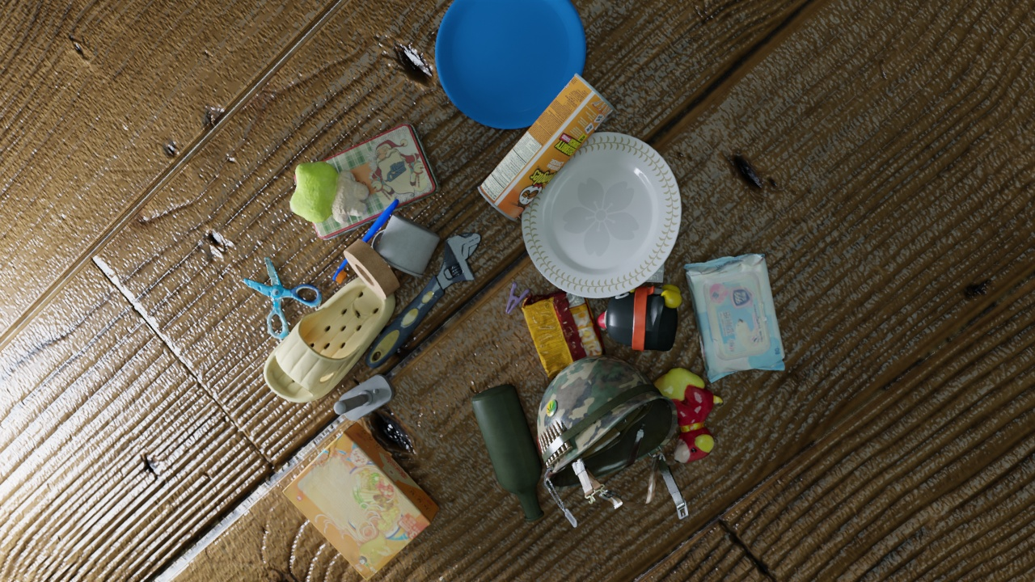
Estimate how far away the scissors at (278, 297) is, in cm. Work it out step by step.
Edges: (265, 257), (314, 307)
Real span across the line of sight ≈ 11.2 cm
Apparent span = √((314 - 265)² + (307 - 257)²) = 70 px
Focal length ≈ 740 px
Distance = focal length · real span / apparent span = 740 · 11.2 / 70 = 118.4 cm
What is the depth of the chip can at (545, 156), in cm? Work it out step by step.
Edges: (595, 90), (493, 208)
Real span across the line of sight ≈ 22.6 cm
Apparent span = √((595 - 493)² + (208 - 90)²) = 156 px
Distance = focal length · real span / apparent span = 740 · 22.6 / 156 = 107.2 cm
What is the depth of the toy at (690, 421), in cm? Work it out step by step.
Edges: (677, 368), (701, 459)
Real span across the line of sight ≈ 14.0 cm
Apparent span = √((701 - 677)² + (459 - 368)²) = 94 px
Distance = focal length · real span / apparent span = 740 · 14.0 / 94 = 110.2 cm
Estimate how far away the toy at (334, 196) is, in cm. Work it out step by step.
Edges: (292, 193), (369, 193)
Real span across the line of sight ≈ 11.3 cm
Apparent span = 369 - 292 = 77 px
Distance = focal length · real span / apparent span = 740 · 11.3 / 77 = 108.6 cm
